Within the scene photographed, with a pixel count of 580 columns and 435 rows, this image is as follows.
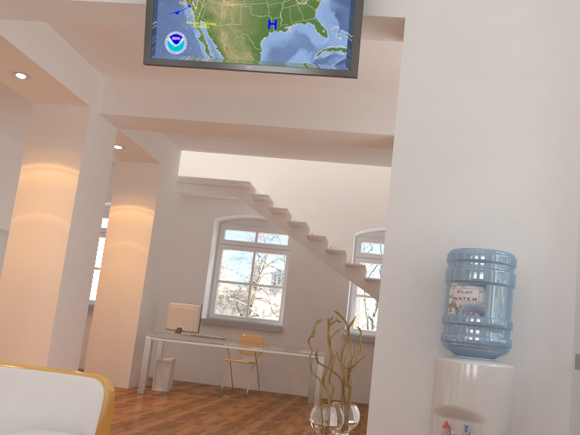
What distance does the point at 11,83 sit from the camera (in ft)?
21.1

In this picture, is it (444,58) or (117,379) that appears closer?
(444,58)

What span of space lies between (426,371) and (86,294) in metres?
4.50

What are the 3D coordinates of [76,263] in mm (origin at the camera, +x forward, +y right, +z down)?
(6869, -2196, 472)

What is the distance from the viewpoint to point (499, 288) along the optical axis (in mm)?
3415

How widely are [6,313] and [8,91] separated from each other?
289cm

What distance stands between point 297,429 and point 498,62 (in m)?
4.13

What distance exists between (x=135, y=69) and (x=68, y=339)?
2.84m

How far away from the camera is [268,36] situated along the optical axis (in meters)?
4.19

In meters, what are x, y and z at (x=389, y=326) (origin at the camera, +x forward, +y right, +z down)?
(3.86, 0.59, 0.64)

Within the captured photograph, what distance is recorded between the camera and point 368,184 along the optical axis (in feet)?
34.7

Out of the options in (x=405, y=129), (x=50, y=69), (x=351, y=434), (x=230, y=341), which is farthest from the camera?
(x=230, y=341)

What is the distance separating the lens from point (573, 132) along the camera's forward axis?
3920 millimetres

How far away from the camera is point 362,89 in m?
6.58

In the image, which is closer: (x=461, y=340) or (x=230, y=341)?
(x=461, y=340)

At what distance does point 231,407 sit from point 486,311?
16.5ft

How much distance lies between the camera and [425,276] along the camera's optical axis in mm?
3884

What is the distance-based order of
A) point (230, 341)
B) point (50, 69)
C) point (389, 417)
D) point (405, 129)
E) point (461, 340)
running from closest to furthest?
point (461, 340)
point (389, 417)
point (405, 129)
point (50, 69)
point (230, 341)

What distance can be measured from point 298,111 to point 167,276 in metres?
4.92

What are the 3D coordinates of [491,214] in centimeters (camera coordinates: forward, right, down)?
(390, 120, -2)

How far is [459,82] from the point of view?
4076 mm

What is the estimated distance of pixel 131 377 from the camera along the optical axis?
863 centimetres
